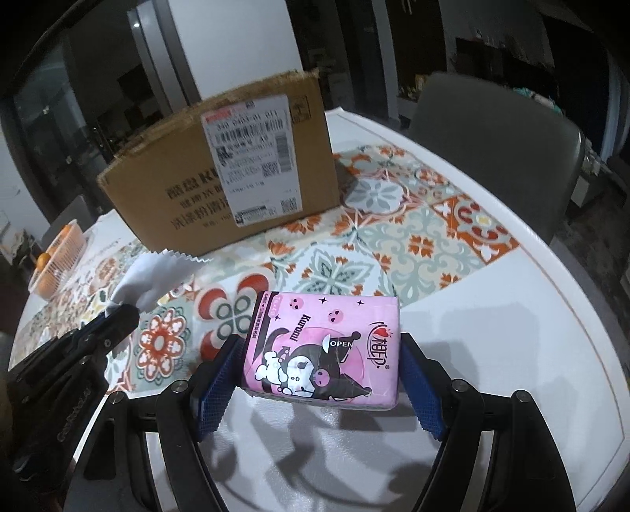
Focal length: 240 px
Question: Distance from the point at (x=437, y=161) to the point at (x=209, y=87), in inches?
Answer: Around 51.9 in.

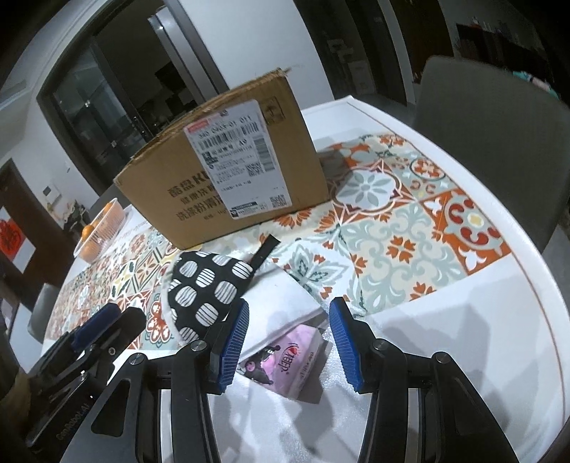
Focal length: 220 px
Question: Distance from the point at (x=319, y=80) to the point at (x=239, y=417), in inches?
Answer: Around 60.3 in.

